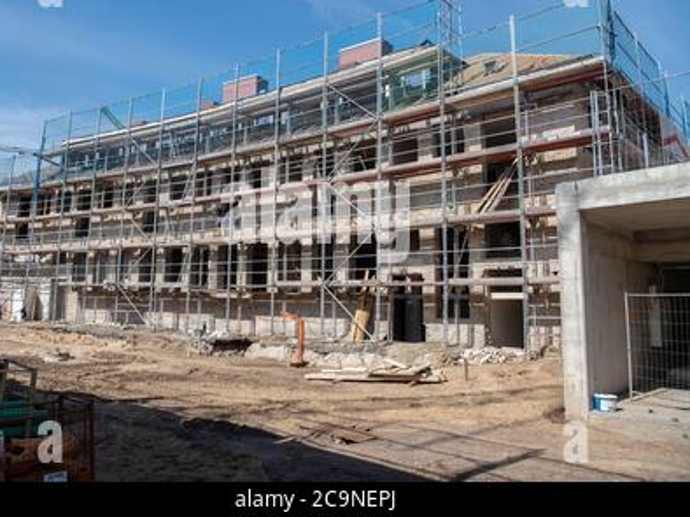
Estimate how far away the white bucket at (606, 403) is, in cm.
859.4
